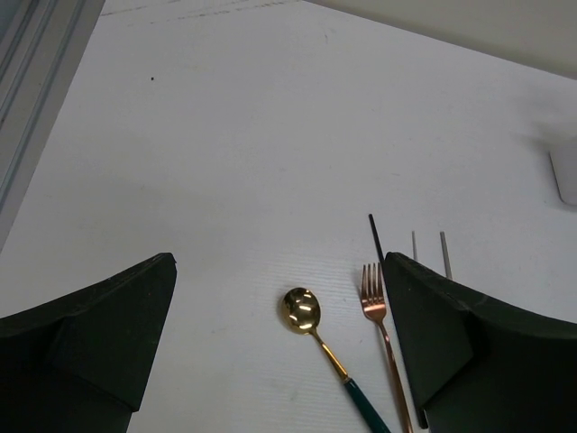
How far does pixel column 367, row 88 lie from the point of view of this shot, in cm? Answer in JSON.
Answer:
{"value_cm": 49.3}
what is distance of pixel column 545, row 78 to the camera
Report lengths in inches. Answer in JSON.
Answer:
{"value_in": 23.8}
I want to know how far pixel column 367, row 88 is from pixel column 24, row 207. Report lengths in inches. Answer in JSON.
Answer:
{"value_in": 16.9}
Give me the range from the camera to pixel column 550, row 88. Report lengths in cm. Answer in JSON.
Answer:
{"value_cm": 59.5}
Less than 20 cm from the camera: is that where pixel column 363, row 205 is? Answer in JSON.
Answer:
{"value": false}
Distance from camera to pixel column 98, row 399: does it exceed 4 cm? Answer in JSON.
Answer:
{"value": true}
